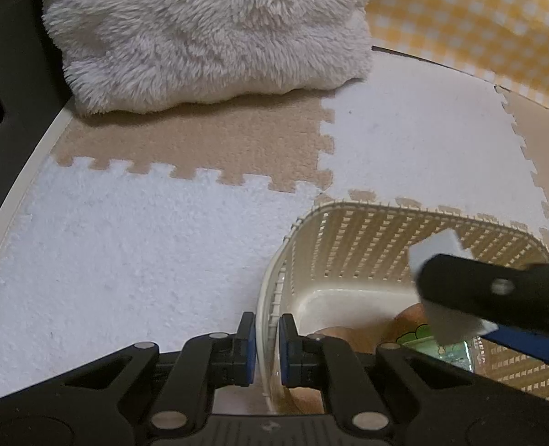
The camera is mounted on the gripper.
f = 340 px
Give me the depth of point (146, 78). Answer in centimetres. 29
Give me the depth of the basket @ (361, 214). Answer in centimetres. 19
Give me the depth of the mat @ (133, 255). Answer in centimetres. 27
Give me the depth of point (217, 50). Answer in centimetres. 28
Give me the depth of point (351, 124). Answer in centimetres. 36
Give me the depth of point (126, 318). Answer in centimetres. 24
